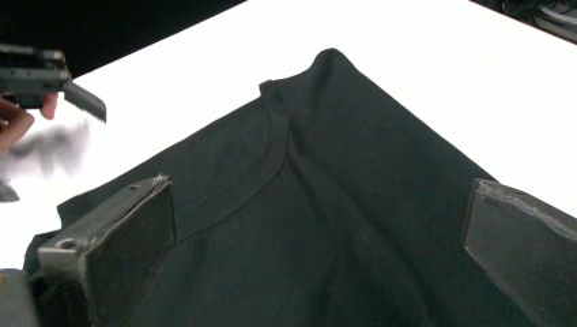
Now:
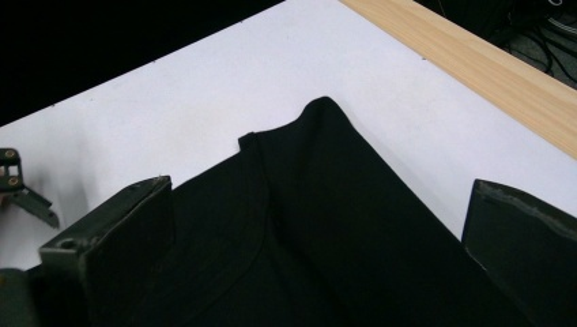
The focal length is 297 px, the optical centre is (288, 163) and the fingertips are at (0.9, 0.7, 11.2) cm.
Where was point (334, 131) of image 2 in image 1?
[342, 74]
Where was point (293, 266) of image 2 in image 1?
[313, 172]
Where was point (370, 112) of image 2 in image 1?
[379, 60]
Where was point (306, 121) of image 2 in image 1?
[318, 69]
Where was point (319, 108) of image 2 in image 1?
[328, 58]
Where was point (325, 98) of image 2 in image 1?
[333, 50]
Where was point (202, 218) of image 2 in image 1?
[231, 145]
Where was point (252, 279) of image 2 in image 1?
[278, 184]
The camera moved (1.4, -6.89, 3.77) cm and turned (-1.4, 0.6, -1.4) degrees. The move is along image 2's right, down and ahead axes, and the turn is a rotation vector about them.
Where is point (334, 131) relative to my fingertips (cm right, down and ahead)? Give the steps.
Match in image 1: (342, 74)
Lens distortion: small
With the camera's turn undone = (342, 74) rotated by (1.4, -0.6, 1.4) degrees = (341, 68)
Disparity in y = 68 - 131 = -63 px
Pixels from centre = 68 - 163 = -95 px
Depth = (focal length * move down - pixels from centre * move ahead) / disparity = (297 * (-6.89) - (-95) * 3.77) / (-63) = (-2046.33 - (-358.15)) / (-63) = -1688.18 / (-63) = 26.8 cm
Right of the camera = (x - centre x) * depth / focal length = (334 - 288) * 26.8 / 297 = 4.2 cm
Down from the camera = (y - centre y) * depth / focal length = (131 - 163) * 26.8 / 297 = -2.9 cm
From the fingertips = (right, down, depth) - fingertips = (4.2, -2.9, 26.8) - (0.9, 0.7, 11.2) = (3.3, -3.6, 15.6) cm
Between the fingers? no
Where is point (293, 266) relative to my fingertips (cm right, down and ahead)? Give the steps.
Match in image 1: (313, 172)
Lens distortion: small
With the camera's turn undone = (313, 172) rotated by (1.4, -0.6, 1.4) degrees = (310, 165)
Disparity in y = 165 - 266 = -101 px
Pixels from centre = 165 - 163 = 2 px
Depth = (focal length * move down - pixels from centre * move ahead) / disparity = (297 * (-6.89) - 2 * 3.77) / (-101) = (-2046.33 - 7.54) / (-101) = -2053.87 / (-101) = 20.3 cm
Right of the camera = (x - centre x) * depth / focal length = (293 - 288) * 20.3 / 297 = 0.3 cm
Down from the camera = (y - centre y) * depth / focal length = (266 - 163) * 20.3 / 297 = 7.0 cm
From the fingertips = (right, down, depth) - fingertips = (0.3, 7.0, 20.3) - (0.9, 0.7, 11.2) = (-0.6, 6.3, 9.1) cm
Between the fingers? no
